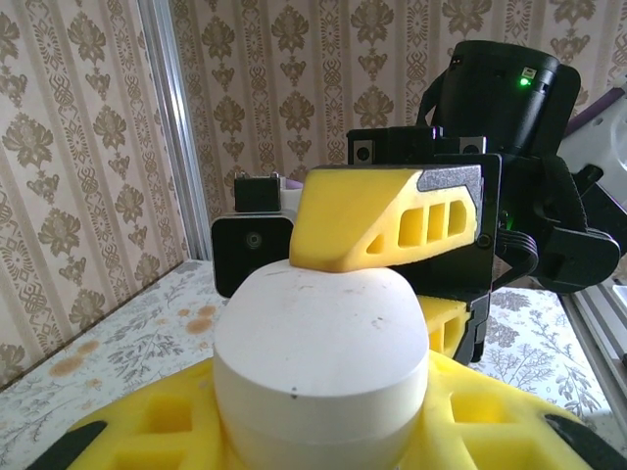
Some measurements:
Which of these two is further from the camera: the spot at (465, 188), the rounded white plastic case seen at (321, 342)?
The spot at (465, 188).
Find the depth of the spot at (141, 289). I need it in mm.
729 mm.
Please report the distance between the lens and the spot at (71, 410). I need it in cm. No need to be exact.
45 cm.
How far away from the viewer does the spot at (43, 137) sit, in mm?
539 mm.
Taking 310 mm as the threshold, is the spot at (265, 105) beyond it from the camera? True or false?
True.
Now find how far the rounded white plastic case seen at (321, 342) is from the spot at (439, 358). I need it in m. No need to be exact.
0.03 m.
